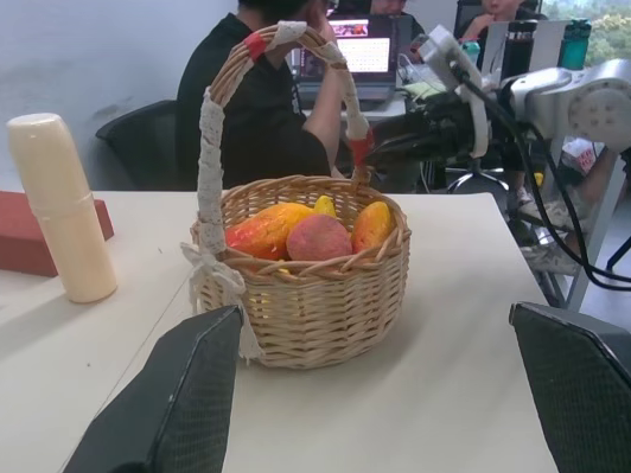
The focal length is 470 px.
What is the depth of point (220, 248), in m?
0.341
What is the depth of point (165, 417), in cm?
6.2
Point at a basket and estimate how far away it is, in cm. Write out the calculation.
Pixel: (316, 314)
Edge pixels: (289, 367), (317, 34)
Span in the image = √((317 - 289)² + (367 - 34)²) = 334 px
Physical span ≈ 25.7 cm
Depth = focal length × physical span / span in the image = 470 × 25.7 / 334 = 36.2 cm
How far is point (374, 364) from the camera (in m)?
0.407
